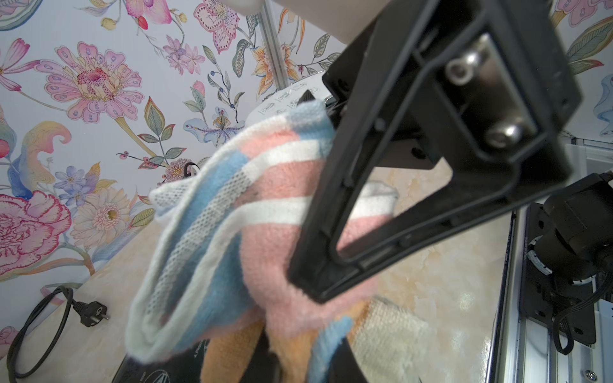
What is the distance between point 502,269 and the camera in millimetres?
343

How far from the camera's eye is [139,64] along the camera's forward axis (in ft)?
1.565

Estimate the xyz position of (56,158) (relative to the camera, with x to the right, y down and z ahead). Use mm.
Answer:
(-480, -52, 416)

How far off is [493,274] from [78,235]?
2.679ft

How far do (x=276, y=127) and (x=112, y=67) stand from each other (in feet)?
1.897

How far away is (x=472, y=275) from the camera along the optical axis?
34.6 cm

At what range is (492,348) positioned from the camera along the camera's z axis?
0.950 ft

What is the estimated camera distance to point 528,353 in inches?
11.03

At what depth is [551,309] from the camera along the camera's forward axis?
29.9cm

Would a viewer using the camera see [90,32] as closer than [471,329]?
No

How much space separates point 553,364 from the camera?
0.270 m

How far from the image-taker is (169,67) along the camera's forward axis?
0.526 metres

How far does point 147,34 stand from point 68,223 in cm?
42.2

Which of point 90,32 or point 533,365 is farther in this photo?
point 90,32

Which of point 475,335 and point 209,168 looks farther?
point 475,335

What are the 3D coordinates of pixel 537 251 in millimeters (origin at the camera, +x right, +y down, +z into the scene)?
(361, 94, 330)

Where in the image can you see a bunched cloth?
(232, 232)

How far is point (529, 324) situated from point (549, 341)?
0.86 inches
